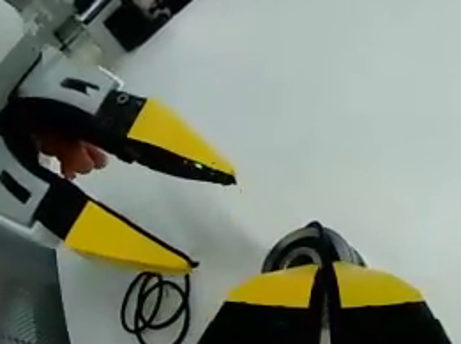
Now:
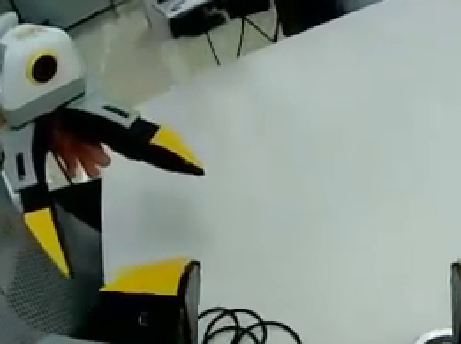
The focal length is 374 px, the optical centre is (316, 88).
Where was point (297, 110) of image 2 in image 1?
[206, 51]
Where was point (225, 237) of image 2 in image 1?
[146, 193]
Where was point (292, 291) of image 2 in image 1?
[206, 225]
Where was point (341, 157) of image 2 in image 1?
[246, 74]
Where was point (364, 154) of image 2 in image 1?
[268, 62]
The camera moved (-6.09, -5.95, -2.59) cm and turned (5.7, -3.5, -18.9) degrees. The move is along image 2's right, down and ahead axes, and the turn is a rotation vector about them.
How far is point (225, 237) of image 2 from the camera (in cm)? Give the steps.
Match in image 1: (146, 193)
Lens distortion: too large to triangulate
Depth by eye: about 27.9 cm
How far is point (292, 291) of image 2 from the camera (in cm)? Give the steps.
Match in image 1: (206, 225)
Lens distortion: too large to triangulate
Depth by eye: about 22.3 cm
